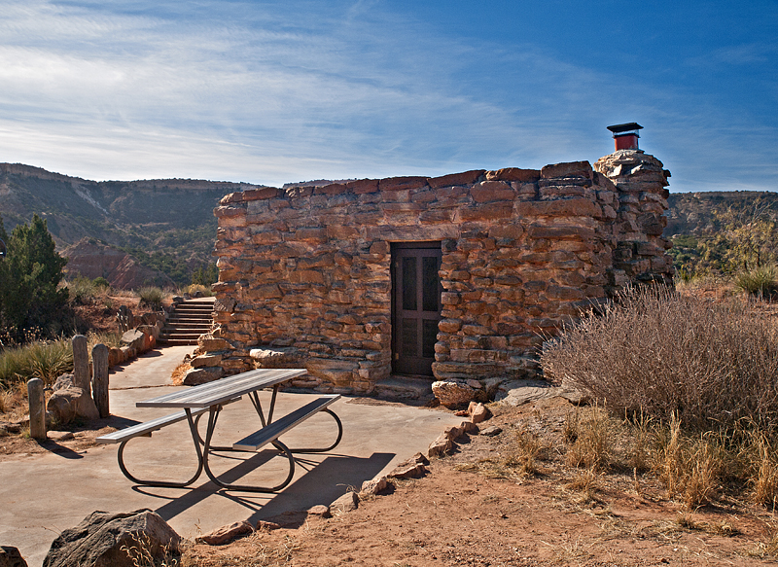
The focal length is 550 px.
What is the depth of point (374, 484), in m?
3.86
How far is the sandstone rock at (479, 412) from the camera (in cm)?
586.7
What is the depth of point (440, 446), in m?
4.66
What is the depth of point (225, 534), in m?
3.19
